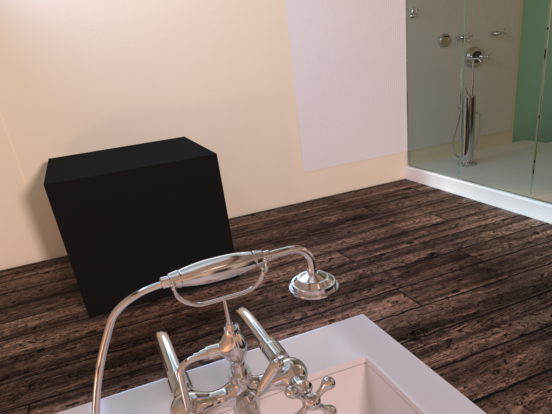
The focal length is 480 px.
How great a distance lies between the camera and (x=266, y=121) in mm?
3803

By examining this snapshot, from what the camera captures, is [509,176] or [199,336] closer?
[199,336]

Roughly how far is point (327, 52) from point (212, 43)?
3.10 feet

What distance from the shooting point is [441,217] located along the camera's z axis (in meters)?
3.47

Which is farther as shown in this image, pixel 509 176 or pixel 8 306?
pixel 509 176

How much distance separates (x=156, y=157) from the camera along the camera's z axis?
2648 millimetres

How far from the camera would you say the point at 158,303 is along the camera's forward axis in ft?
8.83

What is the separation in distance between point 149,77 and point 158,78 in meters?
0.07

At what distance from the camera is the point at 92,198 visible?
7.87ft

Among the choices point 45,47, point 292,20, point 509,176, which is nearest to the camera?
point 45,47

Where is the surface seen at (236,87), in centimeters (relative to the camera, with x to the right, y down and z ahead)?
(-30, -106, 363)

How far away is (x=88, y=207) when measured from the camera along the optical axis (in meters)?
2.41

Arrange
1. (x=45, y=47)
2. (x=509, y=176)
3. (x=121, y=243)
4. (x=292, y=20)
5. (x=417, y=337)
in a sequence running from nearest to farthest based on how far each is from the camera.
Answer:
(x=417, y=337), (x=121, y=243), (x=45, y=47), (x=509, y=176), (x=292, y=20)

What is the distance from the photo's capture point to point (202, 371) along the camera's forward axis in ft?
3.28

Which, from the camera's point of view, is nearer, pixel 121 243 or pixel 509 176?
pixel 121 243

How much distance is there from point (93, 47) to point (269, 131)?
1.40 metres

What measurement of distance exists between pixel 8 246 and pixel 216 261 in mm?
3302

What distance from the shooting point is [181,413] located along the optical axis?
663 mm

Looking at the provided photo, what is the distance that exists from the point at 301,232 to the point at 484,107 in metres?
1.60

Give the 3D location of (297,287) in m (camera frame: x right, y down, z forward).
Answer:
(0.03, 0.09, 0.67)

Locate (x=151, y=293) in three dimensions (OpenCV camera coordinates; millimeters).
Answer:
(-707, 382, 2707)

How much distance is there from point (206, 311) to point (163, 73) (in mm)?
1816

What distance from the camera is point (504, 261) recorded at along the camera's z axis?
2731mm
